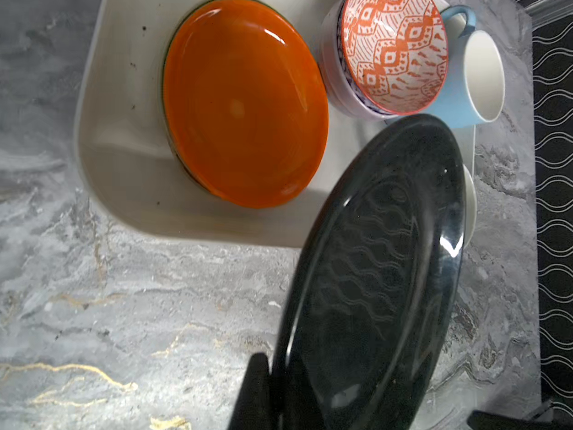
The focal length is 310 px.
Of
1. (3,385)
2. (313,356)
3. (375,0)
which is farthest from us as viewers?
(375,0)

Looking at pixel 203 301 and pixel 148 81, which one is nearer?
pixel 148 81

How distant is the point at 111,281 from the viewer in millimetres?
225

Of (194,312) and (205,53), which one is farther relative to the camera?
(194,312)

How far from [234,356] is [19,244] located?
0.588 ft

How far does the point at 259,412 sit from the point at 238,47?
0.243 m

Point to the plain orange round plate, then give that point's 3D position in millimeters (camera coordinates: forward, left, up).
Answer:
(242,103), at (254, 37, 89)

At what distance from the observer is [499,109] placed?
12.28 inches

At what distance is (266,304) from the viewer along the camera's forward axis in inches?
11.59

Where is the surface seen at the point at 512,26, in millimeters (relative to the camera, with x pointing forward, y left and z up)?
(571, -428, 334)

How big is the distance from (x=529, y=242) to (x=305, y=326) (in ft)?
2.199

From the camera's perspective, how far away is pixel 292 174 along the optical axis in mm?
278

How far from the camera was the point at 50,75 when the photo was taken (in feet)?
0.659

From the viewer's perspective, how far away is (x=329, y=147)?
0.333 meters

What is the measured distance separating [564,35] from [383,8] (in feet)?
1.949

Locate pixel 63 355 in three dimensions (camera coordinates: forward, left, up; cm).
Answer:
(21.1, 15.2, -8.8)

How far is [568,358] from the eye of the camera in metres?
0.608

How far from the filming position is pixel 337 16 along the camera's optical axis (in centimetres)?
25.1
